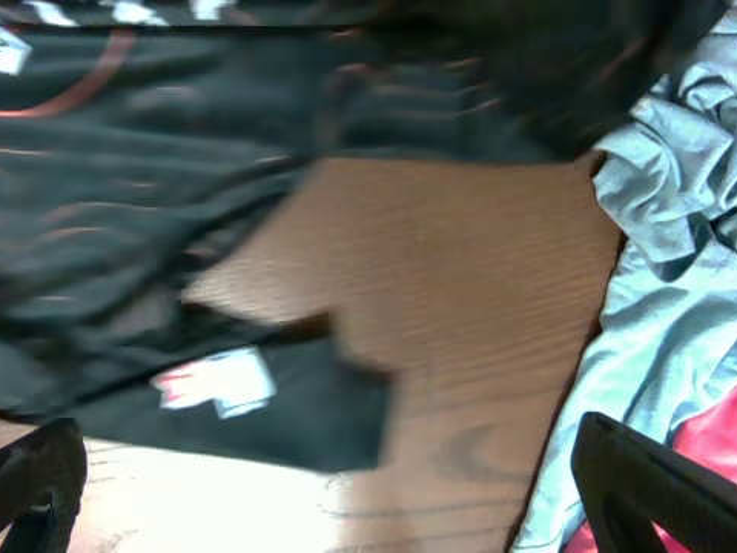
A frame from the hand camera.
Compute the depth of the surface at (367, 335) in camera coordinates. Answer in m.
roughly 0.296 meters
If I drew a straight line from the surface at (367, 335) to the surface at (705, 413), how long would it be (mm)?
roughly 214 millimeters
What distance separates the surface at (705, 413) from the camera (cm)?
roughly 32.3 centimeters
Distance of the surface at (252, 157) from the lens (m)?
roughly 0.265 meters
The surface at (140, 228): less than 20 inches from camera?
yes
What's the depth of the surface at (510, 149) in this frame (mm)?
roughly 289 millimeters
